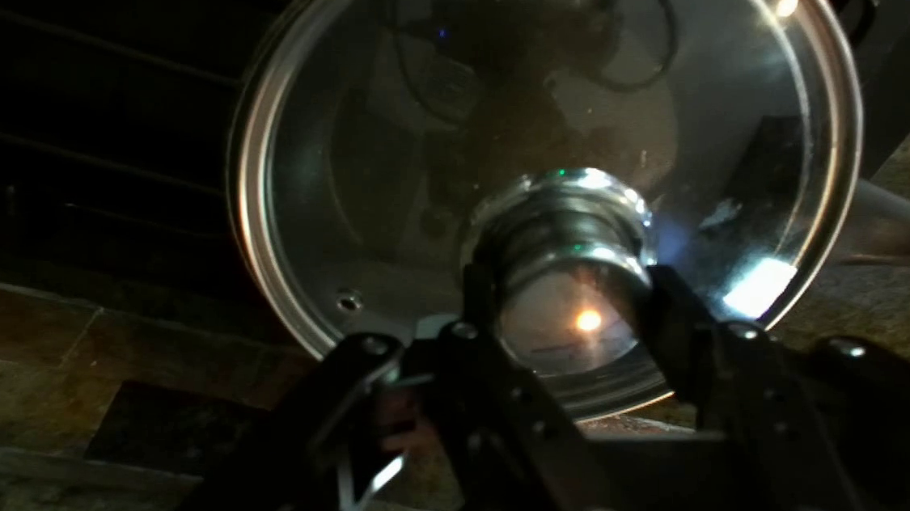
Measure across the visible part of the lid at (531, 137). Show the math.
Physical size ≈ 17.2 cm
Endpoints: (240, 158), (860, 115)
Size in the image = √((860 − 240)² + (158 − 115)²) = 621 px
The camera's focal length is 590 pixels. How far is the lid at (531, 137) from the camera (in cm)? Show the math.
Distance = focal length × physical size / size in the image = 590 × 17.2 / 621 = 16.3 cm
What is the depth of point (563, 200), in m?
0.159
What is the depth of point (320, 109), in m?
0.160
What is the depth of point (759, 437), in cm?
8.6
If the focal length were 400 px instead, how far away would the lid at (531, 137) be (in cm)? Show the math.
Distance = focal length × physical size / size in the image = 400 × 17.2 / 621 = 11.1 cm
